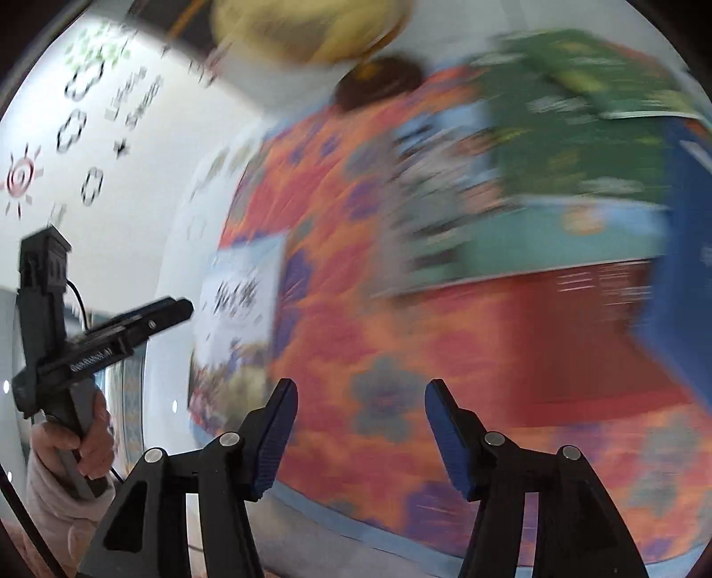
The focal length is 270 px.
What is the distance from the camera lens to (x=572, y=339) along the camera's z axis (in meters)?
0.12

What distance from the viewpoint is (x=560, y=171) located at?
125 mm

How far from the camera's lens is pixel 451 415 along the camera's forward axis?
3.29 inches

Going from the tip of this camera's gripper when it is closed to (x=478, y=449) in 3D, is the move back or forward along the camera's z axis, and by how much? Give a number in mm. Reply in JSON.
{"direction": "back", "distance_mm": 61}

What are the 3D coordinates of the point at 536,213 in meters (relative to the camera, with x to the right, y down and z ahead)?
(0.112, -0.063, 0.138)

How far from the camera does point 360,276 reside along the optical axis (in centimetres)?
21.0

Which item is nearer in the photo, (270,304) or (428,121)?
(428,121)

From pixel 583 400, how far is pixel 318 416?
0.19 meters

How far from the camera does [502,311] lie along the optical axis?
15.0cm

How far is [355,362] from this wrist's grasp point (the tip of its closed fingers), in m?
0.07

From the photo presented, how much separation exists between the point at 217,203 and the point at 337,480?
0.47 meters

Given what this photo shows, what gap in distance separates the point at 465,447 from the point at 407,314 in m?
0.12

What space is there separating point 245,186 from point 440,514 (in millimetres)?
434

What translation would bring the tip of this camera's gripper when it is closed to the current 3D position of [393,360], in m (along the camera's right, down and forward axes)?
(0.022, -0.005, 0.055)

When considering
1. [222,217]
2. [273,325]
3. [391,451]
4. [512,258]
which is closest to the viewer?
[512,258]

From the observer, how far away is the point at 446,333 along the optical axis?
16.8 cm

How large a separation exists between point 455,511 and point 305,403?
146 mm

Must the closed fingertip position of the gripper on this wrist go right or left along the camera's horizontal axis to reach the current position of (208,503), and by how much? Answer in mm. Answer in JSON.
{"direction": "left", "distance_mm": 36}

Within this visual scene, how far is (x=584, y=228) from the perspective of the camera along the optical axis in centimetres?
12.0

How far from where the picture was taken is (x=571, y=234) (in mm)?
125

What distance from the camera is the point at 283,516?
0.698 ft

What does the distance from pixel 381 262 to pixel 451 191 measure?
0.244 ft

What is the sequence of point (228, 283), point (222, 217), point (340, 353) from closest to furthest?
point (340, 353) → point (228, 283) → point (222, 217)

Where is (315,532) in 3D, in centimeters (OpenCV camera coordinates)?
(-3.9, 20.1, 19.1)

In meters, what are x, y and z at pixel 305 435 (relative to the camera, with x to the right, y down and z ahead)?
(-0.045, 0.102, 0.213)

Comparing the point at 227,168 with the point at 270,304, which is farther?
the point at 227,168

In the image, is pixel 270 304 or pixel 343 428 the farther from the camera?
pixel 270 304
